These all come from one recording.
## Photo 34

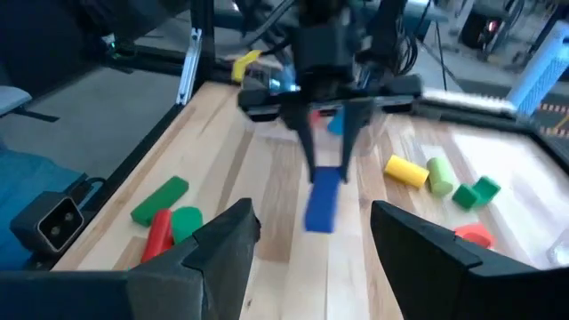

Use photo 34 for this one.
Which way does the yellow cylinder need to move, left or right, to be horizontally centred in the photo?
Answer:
left
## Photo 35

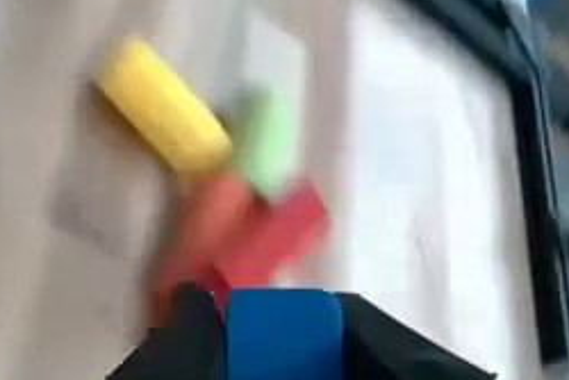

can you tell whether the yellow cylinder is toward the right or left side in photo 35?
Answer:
left
